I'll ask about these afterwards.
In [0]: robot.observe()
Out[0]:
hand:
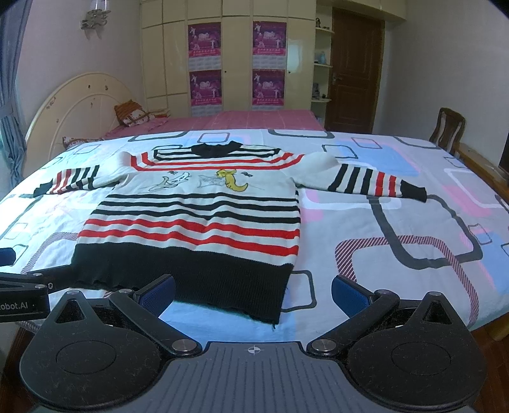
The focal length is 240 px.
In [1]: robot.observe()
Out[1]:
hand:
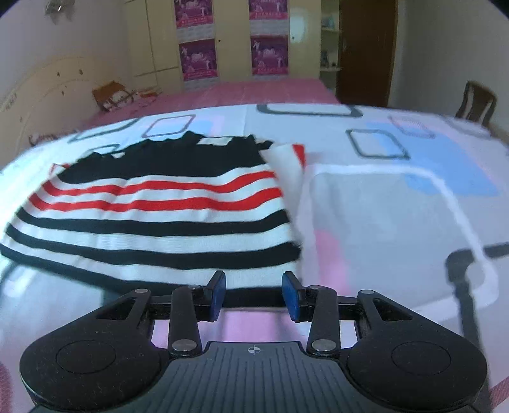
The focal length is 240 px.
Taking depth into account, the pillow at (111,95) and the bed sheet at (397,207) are 2.22 m apart.
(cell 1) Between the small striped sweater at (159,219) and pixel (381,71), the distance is 3.53 m.
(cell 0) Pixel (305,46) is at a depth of 2.26 m.
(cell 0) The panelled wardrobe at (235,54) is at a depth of 2.31 m.
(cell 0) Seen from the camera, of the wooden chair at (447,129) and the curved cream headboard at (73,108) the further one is the wooden chair.
